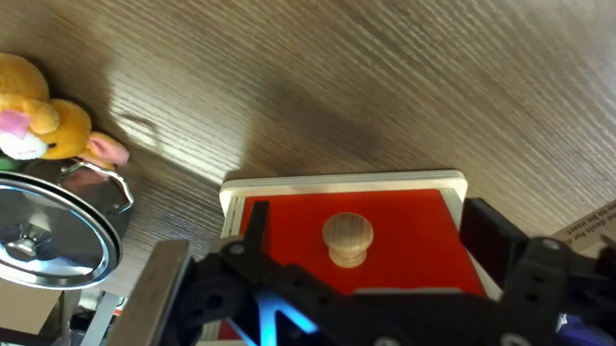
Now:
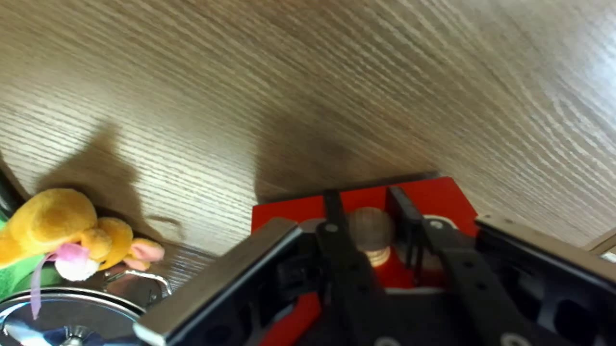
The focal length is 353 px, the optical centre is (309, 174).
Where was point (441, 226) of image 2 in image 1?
on the gripper
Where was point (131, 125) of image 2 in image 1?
out of view
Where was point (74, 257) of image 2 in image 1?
[13, 126]
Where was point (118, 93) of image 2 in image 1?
out of view
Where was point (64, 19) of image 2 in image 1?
out of view
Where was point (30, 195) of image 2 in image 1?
out of view
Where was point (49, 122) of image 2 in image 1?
out of view
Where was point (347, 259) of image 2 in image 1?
on the gripper
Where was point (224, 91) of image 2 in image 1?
out of view
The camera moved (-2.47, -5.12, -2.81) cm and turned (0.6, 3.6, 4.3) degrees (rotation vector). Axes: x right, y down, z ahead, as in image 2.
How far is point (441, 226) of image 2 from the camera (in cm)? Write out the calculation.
In image 1: it moves with the camera, so can't triangulate
Estimated depth ≈ 13.3 cm
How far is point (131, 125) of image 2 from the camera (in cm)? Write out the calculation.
In image 1: out of view, so can't triangulate
Estimated depth ≈ 17.6 cm
